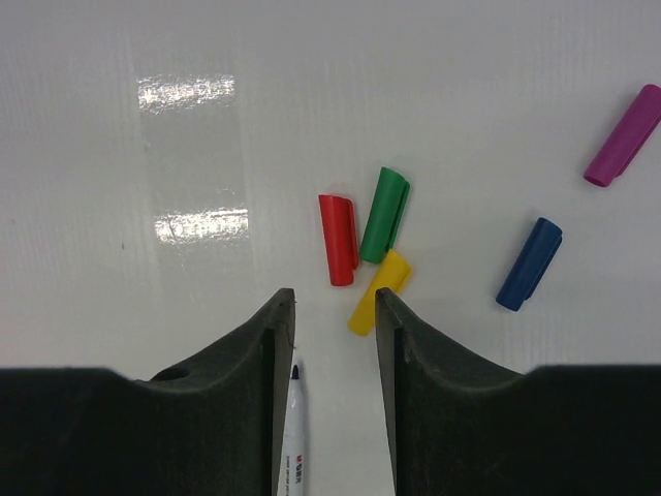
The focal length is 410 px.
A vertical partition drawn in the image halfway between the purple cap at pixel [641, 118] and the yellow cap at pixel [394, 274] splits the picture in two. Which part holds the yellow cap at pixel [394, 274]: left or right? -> Left
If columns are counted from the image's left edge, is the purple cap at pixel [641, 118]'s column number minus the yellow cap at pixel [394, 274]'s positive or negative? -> Positive
